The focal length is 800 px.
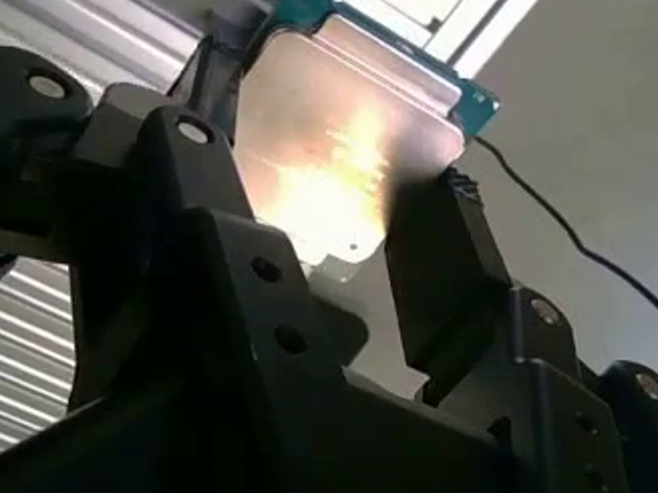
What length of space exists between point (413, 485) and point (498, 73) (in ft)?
4.450

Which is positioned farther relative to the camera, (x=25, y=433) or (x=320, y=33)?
(x=25, y=433)

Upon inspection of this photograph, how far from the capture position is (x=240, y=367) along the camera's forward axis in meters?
0.074

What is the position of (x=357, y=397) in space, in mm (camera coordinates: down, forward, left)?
(14, 79, -3)

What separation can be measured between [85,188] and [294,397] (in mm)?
45

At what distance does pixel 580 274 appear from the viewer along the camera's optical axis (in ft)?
5.423

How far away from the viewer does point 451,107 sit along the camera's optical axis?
0.141 m

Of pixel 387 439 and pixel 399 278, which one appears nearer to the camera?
pixel 387 439

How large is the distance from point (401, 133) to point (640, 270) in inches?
64.17

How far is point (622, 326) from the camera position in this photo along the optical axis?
1753 mm

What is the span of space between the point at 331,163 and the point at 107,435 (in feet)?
0.275

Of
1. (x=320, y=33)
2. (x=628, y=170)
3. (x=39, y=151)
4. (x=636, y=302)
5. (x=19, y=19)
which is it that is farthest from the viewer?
(x=636, y=302)

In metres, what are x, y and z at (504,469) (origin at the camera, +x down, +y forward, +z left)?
(0.023, 0.087, -0.018)

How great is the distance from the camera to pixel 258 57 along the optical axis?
133 mm

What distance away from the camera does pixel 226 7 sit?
1.419ft

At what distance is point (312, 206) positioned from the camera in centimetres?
15.3

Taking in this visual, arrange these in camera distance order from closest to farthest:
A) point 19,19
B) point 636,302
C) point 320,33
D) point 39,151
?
point 39,151 → point 320,33 → point 19,19 → point 636,302

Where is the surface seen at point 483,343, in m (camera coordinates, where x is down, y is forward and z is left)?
(0.014, 0.121, -0.023)

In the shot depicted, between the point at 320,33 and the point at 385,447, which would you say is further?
the point at 320,33

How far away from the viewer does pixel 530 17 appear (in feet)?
4.272

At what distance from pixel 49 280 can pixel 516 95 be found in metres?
1.027

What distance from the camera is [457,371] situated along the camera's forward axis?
125 millimetres
